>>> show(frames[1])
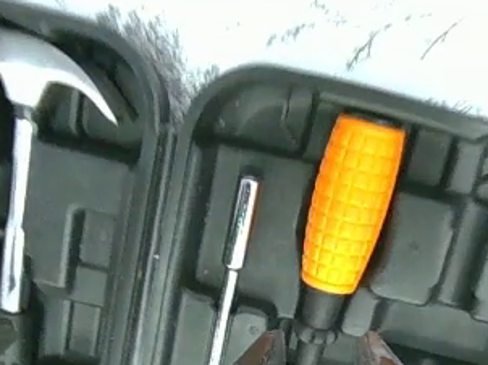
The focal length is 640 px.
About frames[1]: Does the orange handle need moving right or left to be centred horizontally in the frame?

Left.

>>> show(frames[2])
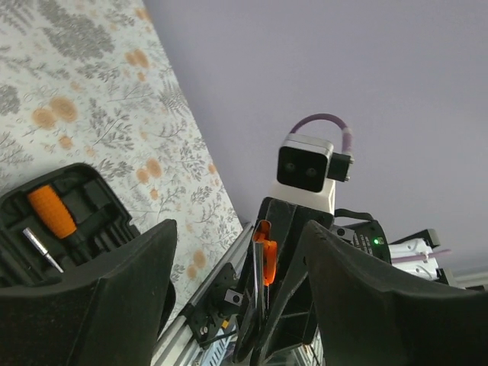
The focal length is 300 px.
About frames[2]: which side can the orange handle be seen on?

Left.

